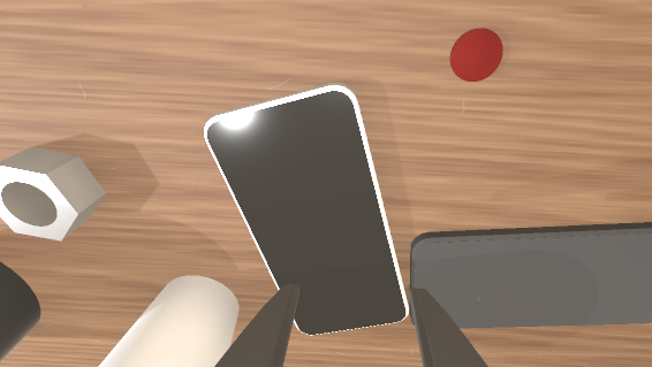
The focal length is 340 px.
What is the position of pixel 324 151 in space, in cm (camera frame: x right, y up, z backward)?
(-0.1, 1.5, -15.4)

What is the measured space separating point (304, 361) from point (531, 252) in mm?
169

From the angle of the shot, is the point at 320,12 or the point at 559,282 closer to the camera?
the point at 320,12

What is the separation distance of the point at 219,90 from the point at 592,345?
0.276m

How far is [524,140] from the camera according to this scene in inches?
5.99

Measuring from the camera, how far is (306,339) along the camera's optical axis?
230 mm

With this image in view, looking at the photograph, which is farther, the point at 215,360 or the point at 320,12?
the point at 215,360

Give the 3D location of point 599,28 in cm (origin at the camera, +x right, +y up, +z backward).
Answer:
(10.8, 6.2, -12.8)

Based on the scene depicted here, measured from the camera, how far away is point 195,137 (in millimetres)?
164

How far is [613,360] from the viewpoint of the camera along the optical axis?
0.220 metres

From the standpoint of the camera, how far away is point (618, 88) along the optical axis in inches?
5.43

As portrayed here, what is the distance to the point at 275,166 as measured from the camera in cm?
15.9

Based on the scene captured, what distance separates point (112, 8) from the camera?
14.0 centimetres

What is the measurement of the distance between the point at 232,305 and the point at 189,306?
1.11 inches

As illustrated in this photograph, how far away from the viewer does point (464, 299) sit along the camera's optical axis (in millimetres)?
191

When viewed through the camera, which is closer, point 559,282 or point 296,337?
point 559,282

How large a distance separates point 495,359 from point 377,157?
176 millimetres
